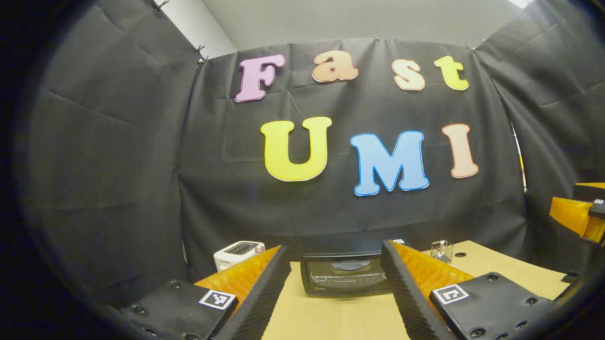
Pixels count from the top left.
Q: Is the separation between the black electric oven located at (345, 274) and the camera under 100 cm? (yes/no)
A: yes
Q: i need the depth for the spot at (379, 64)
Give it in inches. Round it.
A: It's about 38 in away.
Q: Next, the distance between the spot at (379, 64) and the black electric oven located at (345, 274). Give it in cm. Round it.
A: About 119 cm apart.
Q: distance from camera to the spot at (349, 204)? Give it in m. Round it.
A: Somewhere near 0.90 m.
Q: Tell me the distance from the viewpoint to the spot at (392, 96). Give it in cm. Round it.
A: That's 93 cm.
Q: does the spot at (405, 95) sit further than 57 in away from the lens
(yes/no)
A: no
